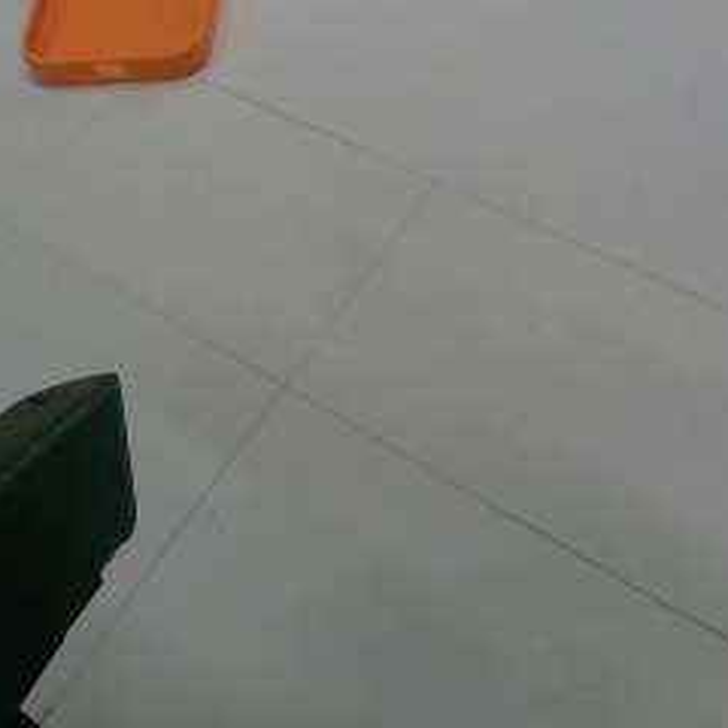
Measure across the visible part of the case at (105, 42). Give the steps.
True size ≈ 7.9 cm
Opposite edges: (22, 42), (210, 42)
Size in pixels = 210 - 22 = 188 px
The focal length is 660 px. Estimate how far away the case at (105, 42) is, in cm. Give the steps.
Depth = focal length × true size / size in pixels = 660 × 7.9 / 188 = 27.7 cm
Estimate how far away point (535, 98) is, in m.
0.25
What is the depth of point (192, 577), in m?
0.18
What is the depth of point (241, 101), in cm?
25.8
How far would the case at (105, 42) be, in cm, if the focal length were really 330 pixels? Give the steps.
Depth = focal length × true size / size in pixels = 330 × 7.9 / 188 = 13.9 cm
